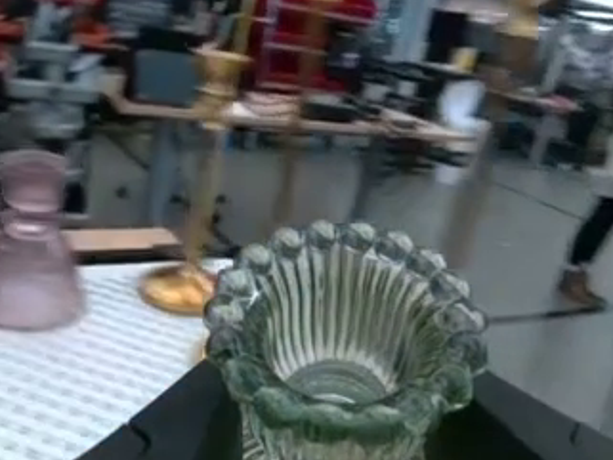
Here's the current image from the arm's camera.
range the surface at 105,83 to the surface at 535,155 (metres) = 4.60
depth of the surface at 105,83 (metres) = 2.19
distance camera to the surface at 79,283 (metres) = 0.37
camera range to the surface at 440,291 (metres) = 0.09
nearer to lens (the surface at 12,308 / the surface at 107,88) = surface at 12,308
